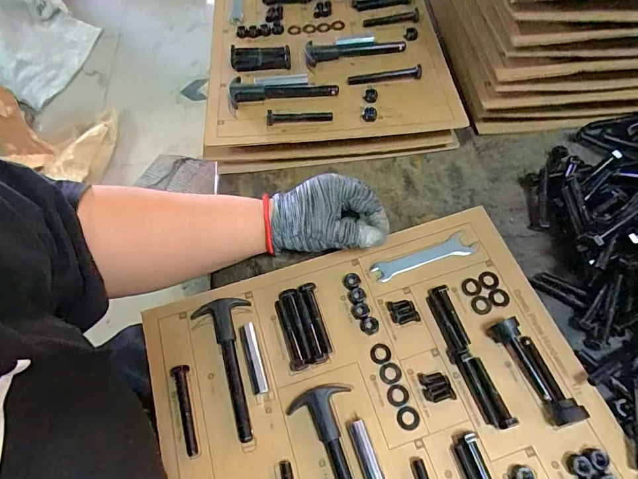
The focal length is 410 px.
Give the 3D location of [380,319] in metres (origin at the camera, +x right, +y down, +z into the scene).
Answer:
(0.060, 0.079, 0.400)

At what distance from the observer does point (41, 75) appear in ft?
4.96

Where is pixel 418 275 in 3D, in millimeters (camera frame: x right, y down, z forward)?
(103, 37, 421)

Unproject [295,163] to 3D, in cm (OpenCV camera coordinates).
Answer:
(-2.9, -9.4, 50.0)

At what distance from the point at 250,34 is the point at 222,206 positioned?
12.22 inches

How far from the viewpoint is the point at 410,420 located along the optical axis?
35.7 cm

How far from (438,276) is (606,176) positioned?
0.22 metres

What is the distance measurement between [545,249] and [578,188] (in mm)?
73

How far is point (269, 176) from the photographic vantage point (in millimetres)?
499

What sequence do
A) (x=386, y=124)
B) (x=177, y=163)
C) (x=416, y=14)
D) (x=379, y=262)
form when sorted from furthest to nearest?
(x=177, y=163), (x=416, y=14), (x=386, y=124), (x=379, y=262)

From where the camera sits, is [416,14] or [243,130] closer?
[243,130]

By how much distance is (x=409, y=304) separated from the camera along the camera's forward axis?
1.326ft

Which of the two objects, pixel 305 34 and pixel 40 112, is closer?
pixel 305 34

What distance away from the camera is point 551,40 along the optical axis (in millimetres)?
437

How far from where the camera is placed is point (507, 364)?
1.235 ft

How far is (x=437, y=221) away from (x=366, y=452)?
0.25 meters

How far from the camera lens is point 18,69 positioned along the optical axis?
149.6 cm

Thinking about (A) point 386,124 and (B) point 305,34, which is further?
(B) point 305,34

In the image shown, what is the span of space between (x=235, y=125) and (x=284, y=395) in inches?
11.76

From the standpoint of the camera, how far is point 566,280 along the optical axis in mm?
419

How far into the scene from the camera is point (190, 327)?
0.40 metres

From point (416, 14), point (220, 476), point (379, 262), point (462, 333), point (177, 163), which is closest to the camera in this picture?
point (220, 476)

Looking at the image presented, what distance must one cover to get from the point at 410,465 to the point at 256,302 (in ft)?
0.66
